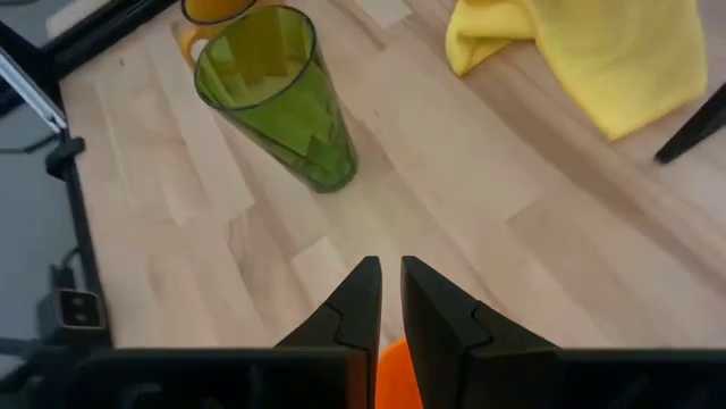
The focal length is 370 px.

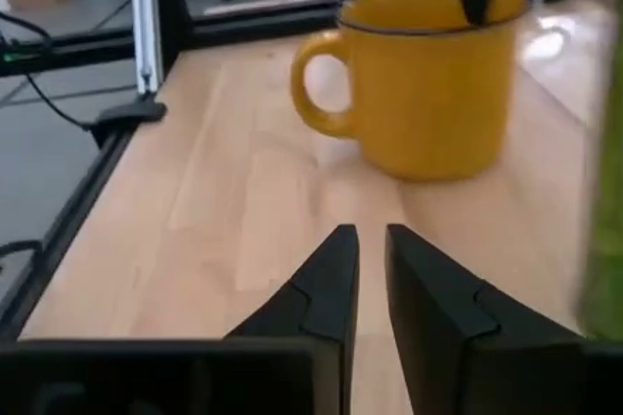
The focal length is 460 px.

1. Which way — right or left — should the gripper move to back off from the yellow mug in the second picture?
Left.
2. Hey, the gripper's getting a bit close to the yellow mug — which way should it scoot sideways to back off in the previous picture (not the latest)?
Right.
